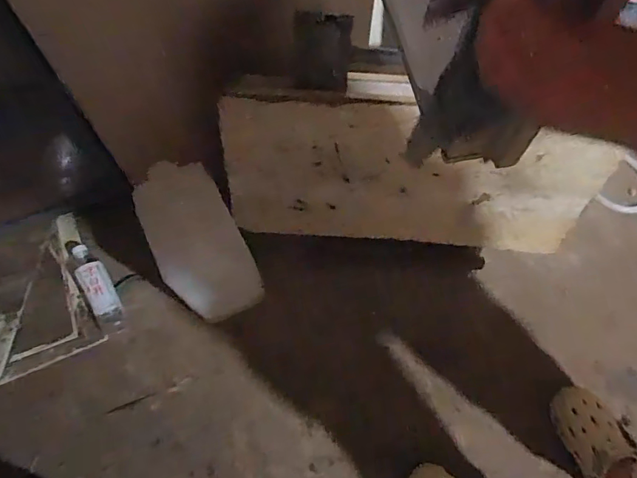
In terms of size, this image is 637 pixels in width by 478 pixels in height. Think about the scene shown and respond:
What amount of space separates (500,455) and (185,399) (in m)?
0.682

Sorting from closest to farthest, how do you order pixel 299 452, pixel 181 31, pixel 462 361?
pixel 181 31, pixel 299 452, pixel 462 361

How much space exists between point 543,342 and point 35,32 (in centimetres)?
118.6

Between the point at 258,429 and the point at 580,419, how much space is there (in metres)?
0.670

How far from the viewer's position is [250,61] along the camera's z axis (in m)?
0.839

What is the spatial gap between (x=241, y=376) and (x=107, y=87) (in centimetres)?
65.2

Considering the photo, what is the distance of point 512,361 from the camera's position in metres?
1.090

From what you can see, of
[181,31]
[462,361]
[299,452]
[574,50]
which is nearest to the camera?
[574,50]

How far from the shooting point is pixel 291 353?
1090 millimetres

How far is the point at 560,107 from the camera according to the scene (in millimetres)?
316

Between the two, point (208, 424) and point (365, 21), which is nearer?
point (365, 21)

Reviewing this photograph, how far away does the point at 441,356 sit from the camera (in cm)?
109.5

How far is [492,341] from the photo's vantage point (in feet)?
3.632

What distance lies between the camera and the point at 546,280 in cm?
116.3

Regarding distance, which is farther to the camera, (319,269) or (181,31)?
(319,269)

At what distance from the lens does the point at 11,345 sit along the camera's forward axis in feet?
3.453

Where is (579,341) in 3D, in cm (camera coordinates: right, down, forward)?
(62.6, 24.6, 112.5)

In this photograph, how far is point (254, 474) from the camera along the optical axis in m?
0.971

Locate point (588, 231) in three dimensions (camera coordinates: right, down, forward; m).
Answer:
(0.688, -0.019, 1.197)

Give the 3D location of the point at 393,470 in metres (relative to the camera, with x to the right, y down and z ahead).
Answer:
(0.153, 0.473, 0.961)

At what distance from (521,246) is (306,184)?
0.483m

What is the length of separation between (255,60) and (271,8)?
0.099 meters

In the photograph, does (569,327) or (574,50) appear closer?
(574,50)
